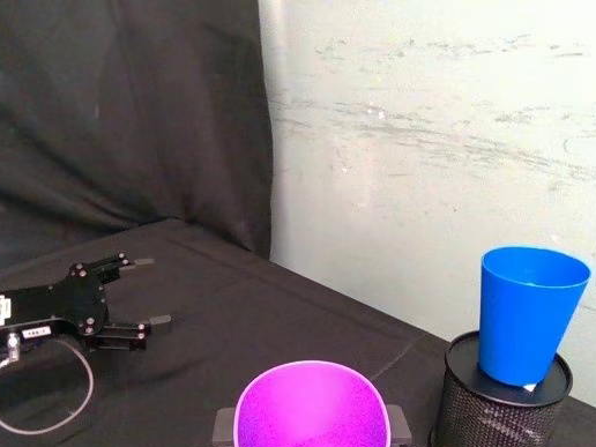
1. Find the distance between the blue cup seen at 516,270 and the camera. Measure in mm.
Roughly 321 mm.
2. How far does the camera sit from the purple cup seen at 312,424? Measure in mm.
Roughly 173 mm.
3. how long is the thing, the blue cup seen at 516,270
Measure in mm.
Roughly 93 mm.
